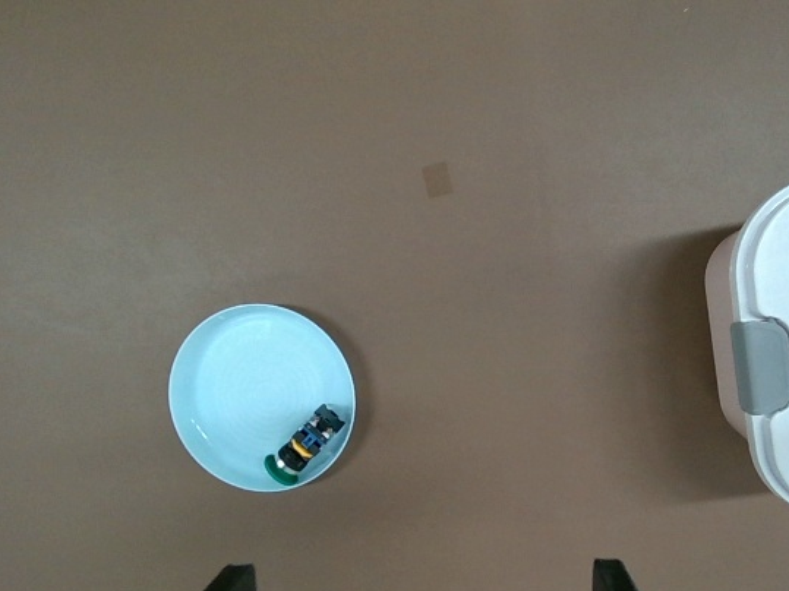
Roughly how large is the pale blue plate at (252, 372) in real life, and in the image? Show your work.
Physical span ≈ 18.2 cm
Edge pixels: (262, 305), (262, 490)
Span in the image = 490 - 305 = 185 px
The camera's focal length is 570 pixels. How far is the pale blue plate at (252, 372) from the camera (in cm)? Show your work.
Depth = focal length * physical span / span in the image = 570 * 18.2 / 185 = 56.1 cm
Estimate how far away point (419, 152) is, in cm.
52.5
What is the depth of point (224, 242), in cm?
54.6
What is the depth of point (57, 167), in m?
0.55
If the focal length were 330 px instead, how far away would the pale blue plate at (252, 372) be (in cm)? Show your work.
Depth = focal length * physical span / span in the image = 330 * 18.2 / 185 = 32.5 cm
